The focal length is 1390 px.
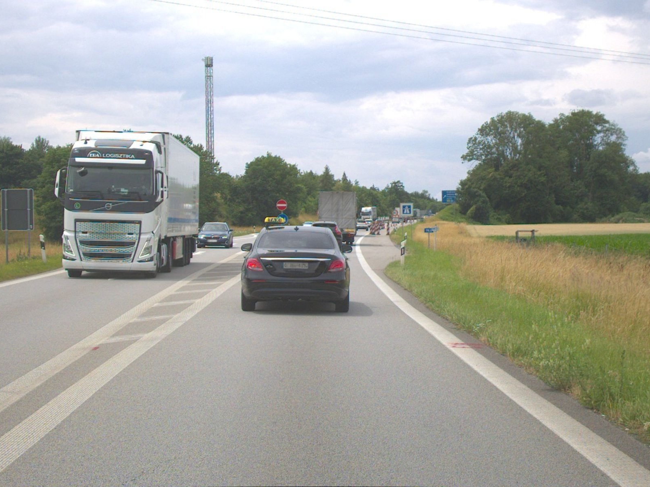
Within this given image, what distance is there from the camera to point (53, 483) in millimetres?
7863

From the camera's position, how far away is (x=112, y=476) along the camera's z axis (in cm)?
827

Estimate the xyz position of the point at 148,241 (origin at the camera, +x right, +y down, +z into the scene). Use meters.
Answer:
(-4.74, -0.05, 37.29)

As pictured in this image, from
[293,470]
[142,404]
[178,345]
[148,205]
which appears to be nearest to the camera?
[293,470]

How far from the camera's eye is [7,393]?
11.9 meters

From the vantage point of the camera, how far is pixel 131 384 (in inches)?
498

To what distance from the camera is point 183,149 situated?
40.3 meters

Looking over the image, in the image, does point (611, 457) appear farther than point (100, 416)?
No

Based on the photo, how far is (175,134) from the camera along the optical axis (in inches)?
1553

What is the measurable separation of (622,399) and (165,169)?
90.0 feet

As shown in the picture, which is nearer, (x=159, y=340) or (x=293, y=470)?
(x=293, y=470)

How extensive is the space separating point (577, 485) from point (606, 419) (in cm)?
283

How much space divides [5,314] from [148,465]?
44.5ft

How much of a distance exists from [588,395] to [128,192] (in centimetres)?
2649

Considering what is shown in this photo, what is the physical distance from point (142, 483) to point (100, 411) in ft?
9.63

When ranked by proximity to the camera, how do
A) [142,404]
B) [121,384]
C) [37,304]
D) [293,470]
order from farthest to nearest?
[37,304] > [121,384] > [142,404] > [293,470]

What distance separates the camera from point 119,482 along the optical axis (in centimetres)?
795

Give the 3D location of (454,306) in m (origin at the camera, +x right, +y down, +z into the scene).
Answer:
(2.14, 1.03, 22.96)

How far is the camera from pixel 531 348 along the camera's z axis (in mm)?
15474

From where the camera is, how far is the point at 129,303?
79.8 ft

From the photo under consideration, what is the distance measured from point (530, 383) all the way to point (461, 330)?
249 inches

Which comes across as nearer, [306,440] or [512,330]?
[306,440]

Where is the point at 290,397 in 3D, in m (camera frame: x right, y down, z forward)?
(-0.29, 1.29, 11.66)
